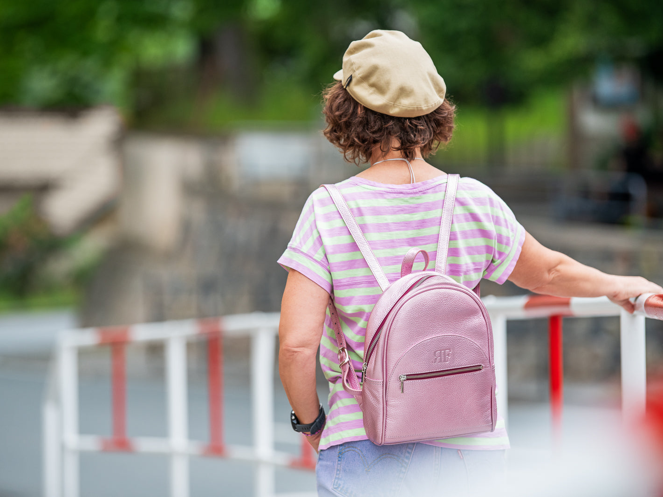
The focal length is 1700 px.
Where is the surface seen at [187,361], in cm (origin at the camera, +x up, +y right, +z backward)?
(-215, -275, -3233)

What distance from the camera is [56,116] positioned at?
6174 centimetres

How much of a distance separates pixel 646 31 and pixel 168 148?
23934 millimetres

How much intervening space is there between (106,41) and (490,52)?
15.6 m

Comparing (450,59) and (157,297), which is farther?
(157,297)

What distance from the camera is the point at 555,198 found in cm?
3207

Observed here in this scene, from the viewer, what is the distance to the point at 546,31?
23.5m

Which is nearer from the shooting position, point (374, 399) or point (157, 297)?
point (374, 399)

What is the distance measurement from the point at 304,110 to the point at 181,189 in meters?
4.36

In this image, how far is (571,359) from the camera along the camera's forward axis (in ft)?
72.9

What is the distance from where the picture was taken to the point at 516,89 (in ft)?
122

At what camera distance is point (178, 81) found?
162ft

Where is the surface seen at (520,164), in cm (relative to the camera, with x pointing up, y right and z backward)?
(244, 551, -4944)

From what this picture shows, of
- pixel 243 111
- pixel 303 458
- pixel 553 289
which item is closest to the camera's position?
pixel 553 289

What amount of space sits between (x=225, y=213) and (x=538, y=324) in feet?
53.4

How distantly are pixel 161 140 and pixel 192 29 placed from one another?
6384 millimetres

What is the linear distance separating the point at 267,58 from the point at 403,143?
50784 millimetres

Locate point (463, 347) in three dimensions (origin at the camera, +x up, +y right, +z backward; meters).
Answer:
(-0.20, 0.26, -3.37)

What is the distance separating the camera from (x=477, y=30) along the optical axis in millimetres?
25677

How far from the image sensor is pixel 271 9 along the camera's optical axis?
46.9 meters

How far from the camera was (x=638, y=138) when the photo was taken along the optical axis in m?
28.9

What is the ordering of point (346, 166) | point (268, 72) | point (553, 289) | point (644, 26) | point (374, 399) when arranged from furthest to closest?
point (268, 72)
point (346, 166)
point (644, 26)
point (553, 289)
point (374, 399)

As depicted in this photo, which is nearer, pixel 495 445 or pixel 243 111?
pixel 495 445
